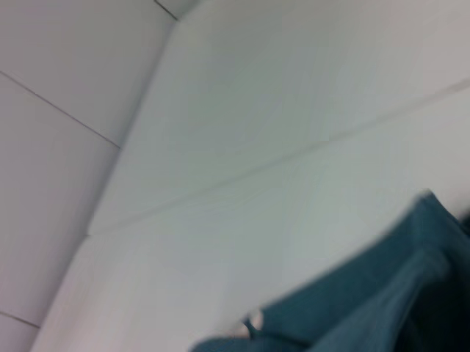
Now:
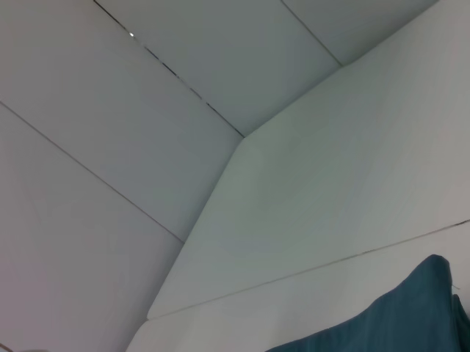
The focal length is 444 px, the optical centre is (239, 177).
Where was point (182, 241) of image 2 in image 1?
[118, 147]
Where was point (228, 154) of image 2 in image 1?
[162, 43]
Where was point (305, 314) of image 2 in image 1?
[266, 214]
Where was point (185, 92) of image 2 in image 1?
out of view
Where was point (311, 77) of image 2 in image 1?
out of view
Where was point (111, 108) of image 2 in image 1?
out of view
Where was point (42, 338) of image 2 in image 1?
out of view
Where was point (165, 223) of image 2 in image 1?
[96, 127]
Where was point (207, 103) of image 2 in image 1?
out of view
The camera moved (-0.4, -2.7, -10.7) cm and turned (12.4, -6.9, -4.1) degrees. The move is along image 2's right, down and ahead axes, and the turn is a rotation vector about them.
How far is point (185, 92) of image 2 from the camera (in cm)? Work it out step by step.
Same point in image 1: out of view, so can't triangulate
Depth by eye: about 123.4 cm
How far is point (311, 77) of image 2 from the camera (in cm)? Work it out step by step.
Same point in image 1: out of view, so can't triangulate
Depth by eye: about 106.7 cm
